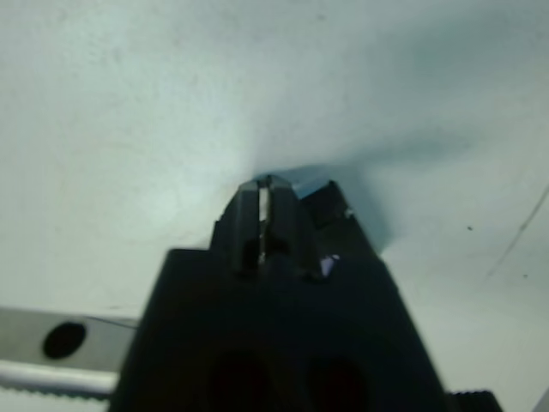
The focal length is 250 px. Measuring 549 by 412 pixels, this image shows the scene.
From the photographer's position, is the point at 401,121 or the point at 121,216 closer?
the point at 401,121

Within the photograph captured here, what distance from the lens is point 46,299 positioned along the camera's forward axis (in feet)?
0.567

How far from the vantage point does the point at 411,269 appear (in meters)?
0.143

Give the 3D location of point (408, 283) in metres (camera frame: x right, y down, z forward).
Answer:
(0.087, 0.045, 0.147)

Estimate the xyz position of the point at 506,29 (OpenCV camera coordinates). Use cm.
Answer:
(9.1, -6.5, 8.8)

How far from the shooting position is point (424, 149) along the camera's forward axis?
0.362ft

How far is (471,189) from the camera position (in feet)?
0.387

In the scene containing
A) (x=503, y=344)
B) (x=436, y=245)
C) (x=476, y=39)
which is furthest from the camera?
(x=503, y=344)

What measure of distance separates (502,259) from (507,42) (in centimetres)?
11.0

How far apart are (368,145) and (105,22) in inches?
4.56

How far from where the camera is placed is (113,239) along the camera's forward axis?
14.6cm

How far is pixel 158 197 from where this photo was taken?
5.18 inches

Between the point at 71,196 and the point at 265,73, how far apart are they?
118 millimetres

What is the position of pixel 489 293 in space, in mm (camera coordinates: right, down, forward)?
(138, 52, 150)

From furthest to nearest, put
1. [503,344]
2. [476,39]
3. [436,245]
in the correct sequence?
1. [503,344]
2. [436,245]
3. [476,39]

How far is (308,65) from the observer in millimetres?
97

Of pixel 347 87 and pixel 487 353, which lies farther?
pixel 487 353

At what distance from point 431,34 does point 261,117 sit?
0.069 m

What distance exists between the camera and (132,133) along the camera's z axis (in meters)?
0.116

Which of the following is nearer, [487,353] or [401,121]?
[401,121]

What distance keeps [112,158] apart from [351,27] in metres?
0.116

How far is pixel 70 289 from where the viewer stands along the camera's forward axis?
167 millimetres

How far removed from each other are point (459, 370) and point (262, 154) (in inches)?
8.83
